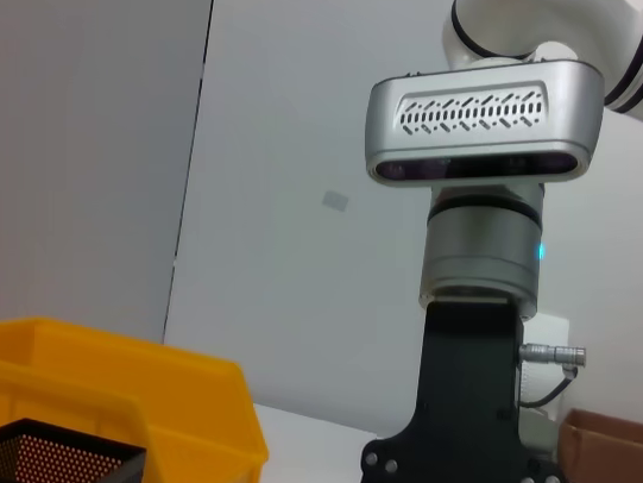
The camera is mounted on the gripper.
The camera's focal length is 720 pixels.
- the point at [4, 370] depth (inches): 17.1
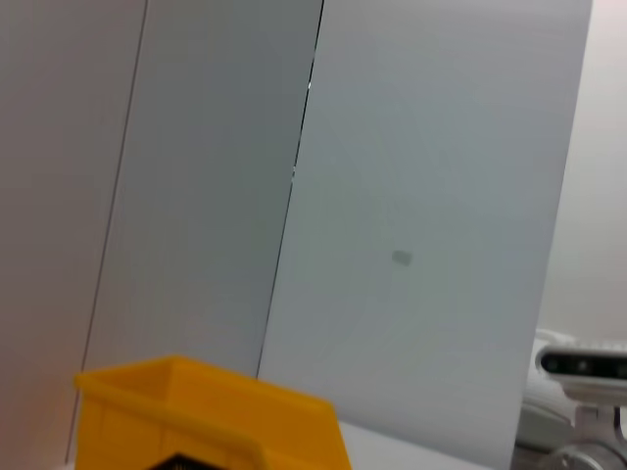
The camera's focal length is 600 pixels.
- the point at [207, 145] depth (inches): 29.1
